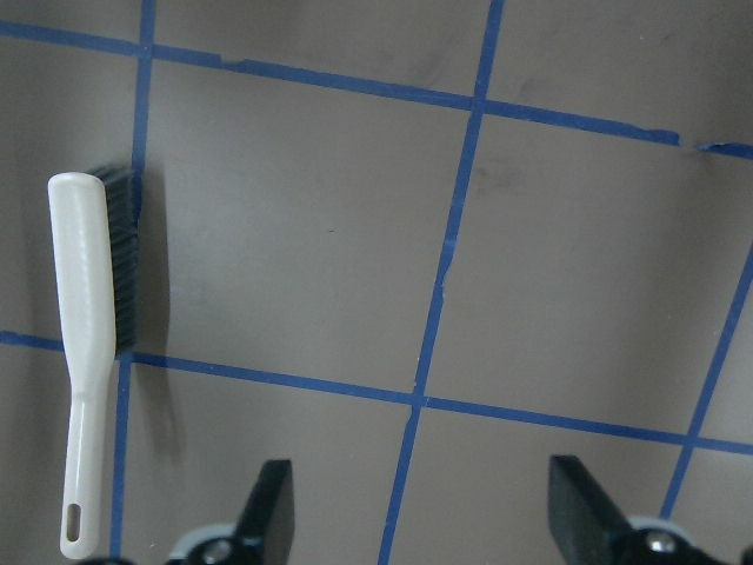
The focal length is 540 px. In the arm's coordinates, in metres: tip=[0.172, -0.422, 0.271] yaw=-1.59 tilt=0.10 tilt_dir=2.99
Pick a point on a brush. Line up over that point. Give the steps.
Brush: at (90, 203)
Spot straight below the gripper: (399, 290)
Offset right in the image: about -0.207 m
Offset up in the image: about 0.075 m
Image right, in the arm's axes = (cos(yaw), sin(yaw)) = (cos(-1.59), sin(-1.59)) = (-0.019, -1.000)
Image up, in the arm's axes = (-sin(yaw), cos(yaw)) = (1.000, -0.019)
Move = offset right * image right + offset up * image up = -0.207 * (-0.019, -1.000) + 0.075 * (1.000, -0.019) = (0.079, 0.206) m
New position = tip + move = (0.172, -0.422) + (0.079, 0.206) = (0.251, -0.216) m
Distance to move = sqrt(0.079^2 + 0.206^2) = 0.221 m
Already lined up (within 0.02 m)? 0.221 >= 0.02, so no
